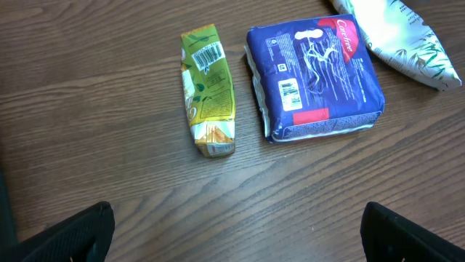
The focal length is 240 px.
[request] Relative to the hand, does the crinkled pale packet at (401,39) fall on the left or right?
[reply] right
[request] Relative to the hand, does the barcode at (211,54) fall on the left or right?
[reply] left
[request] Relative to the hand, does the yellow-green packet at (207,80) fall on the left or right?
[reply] left
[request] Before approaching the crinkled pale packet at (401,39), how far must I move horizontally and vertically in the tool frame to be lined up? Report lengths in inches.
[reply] right: 8.2 inches, then up: 1.8 inches
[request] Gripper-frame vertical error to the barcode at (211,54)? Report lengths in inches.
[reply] up: 1.4 inches
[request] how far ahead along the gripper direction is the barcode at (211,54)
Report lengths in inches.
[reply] 7.2 inches
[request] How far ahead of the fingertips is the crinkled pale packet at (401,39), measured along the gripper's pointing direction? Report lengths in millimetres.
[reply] 239 millimetres
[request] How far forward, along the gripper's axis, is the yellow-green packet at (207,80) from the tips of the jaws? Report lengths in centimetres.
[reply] 17.7 centimetres
